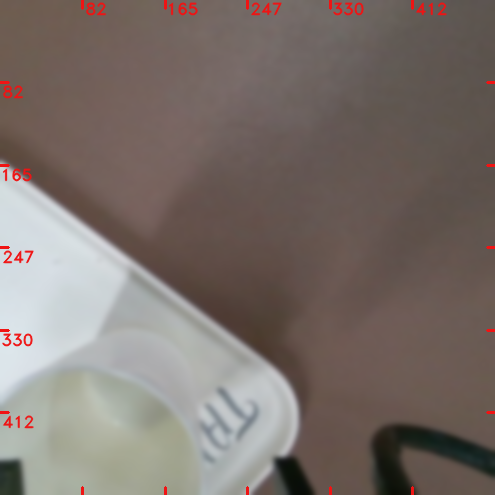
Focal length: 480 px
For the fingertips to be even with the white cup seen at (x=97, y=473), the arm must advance 4 centimeters.
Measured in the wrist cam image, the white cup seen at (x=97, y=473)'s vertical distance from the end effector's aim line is 2 centimeters down.
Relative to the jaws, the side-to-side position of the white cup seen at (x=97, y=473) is 2 centimeters to the left.
